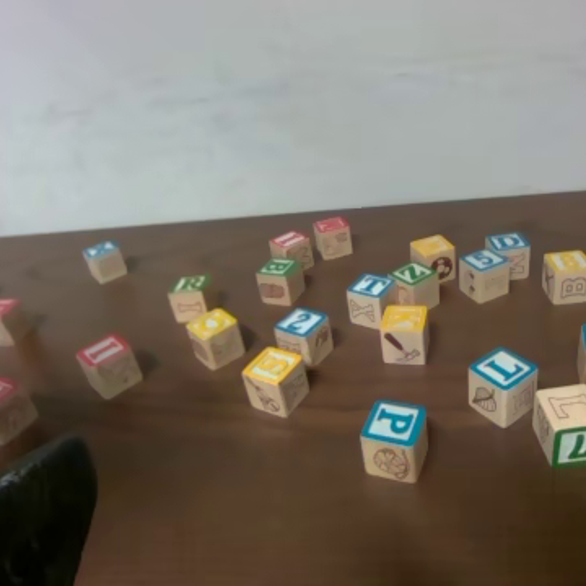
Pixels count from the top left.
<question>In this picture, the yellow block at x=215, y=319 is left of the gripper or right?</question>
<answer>My answer: left.</answer>
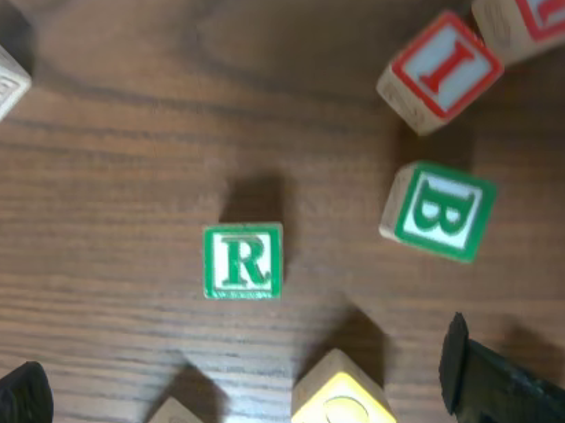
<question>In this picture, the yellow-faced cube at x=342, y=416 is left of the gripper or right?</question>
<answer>My answer: right.</answer>
